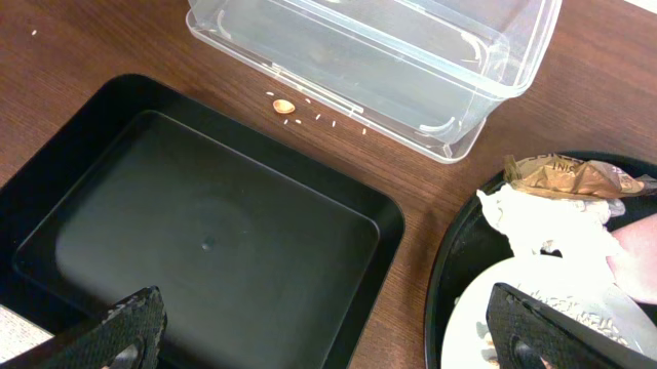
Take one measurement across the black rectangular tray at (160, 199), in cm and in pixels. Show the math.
Physical span: about 27.2 cm
Opposite edges: (24, 167), (360, 333)
Span in pixels = sqrt((360 - 24)^2 + (333 - 167)^2) = 375 px
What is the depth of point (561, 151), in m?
0.343
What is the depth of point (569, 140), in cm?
34.8
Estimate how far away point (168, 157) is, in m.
0.295
